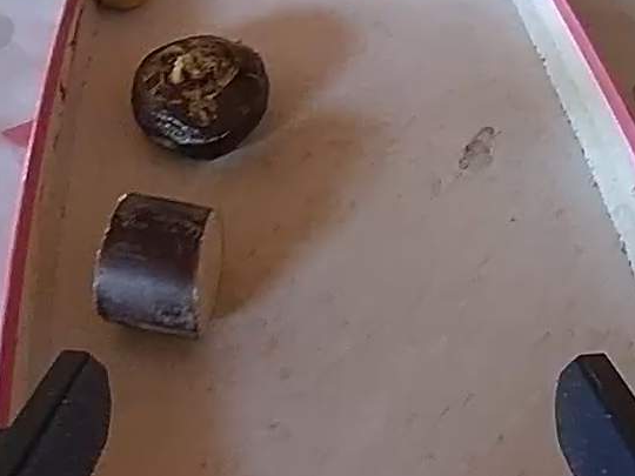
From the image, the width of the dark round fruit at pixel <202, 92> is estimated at 5 cm.
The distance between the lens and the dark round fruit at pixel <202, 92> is 23 cm.
